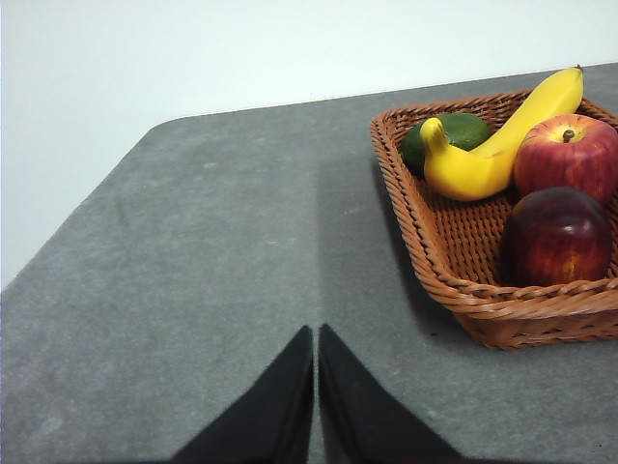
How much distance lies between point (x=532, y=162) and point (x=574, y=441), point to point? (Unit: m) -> 0.185 m
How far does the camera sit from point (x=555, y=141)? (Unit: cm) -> 30.7 cm
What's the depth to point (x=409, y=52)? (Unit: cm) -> 67.5 cm
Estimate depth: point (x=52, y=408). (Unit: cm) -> 25.8 cm
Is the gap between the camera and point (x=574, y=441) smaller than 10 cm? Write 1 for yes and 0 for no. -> 0
